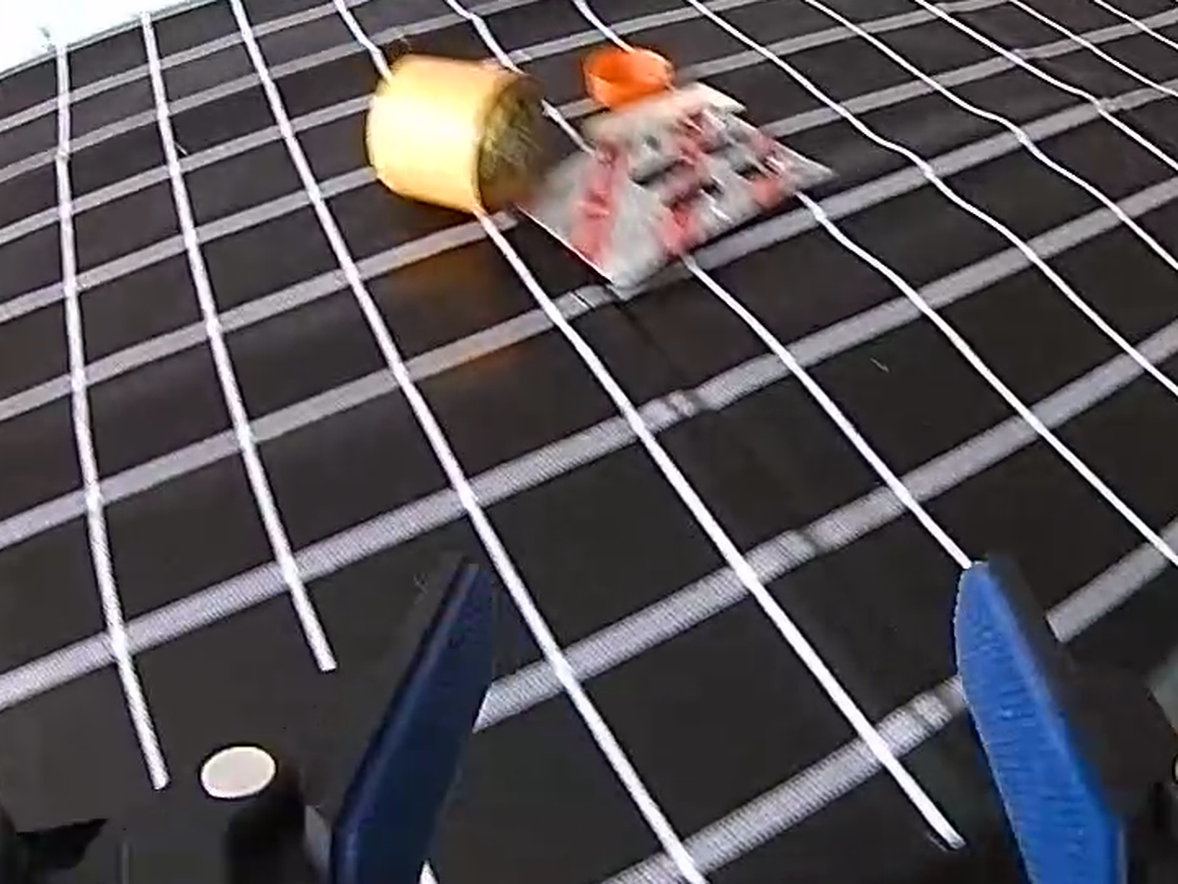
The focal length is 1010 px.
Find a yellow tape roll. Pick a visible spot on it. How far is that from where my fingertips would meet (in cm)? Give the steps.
Where the fingertips would meet: at (724, 589), depth ≈ 13.1 cm
Yellow tape roll: at (446, 131), depth ≈ 29.8 cm
Ahead = object depth - fingertip depth = 29.8 - 13.1 = 16.7 cm
Right of the fingertips ≈ -8.6 cm
Down from the fingertips ≈ -9.5 cm
Distance = √(ahead² + right² + down²) = √(16.7² + (-8.6)² + (-9.5)²) = 21.0 cm
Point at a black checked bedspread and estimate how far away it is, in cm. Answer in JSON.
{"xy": [209, 455], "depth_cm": 24.7}
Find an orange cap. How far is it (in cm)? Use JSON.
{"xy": [626, 71], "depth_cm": 38.4}
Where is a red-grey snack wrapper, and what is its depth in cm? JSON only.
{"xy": [675, 188], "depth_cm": 32.6}
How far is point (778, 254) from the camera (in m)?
0.317
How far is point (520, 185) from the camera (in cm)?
32.6
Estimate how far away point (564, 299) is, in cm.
29.8
